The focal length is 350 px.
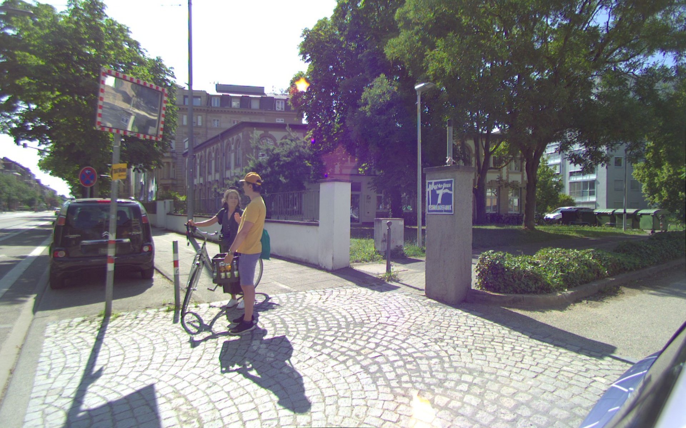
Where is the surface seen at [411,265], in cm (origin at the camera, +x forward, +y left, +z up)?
(799, -165, -120)

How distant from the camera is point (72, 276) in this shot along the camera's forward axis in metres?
6.57

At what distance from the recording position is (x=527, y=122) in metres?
9.82

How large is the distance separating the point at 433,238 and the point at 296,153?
1626 centimetres

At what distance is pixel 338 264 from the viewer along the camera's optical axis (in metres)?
7.65

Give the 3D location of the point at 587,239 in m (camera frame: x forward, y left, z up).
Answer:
(13.85, -9.74, -1.10)

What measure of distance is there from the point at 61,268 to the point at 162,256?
394 cm

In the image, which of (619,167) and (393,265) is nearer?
(393,265)

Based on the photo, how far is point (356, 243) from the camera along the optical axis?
451 inches

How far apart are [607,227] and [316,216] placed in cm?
2044

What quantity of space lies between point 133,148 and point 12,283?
61.6 ft

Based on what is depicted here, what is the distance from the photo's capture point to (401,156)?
15797 millimetres

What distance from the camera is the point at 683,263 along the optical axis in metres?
8.60

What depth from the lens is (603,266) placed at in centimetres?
627

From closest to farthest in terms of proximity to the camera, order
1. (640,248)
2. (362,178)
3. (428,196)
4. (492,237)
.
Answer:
(428,196) → (640,248) → (492,237) → (362,178)

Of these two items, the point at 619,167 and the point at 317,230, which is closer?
the point at 317,230

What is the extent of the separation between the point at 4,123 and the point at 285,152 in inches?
1040

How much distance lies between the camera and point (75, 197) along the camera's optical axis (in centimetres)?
764

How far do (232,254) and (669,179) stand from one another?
45.0 meters

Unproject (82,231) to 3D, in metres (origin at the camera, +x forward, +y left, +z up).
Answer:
(6.31, 4.56, -0.38)

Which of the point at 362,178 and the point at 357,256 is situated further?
the point at 362,178

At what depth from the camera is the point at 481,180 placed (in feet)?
81.4

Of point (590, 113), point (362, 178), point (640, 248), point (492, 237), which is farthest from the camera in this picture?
point (362, 178)
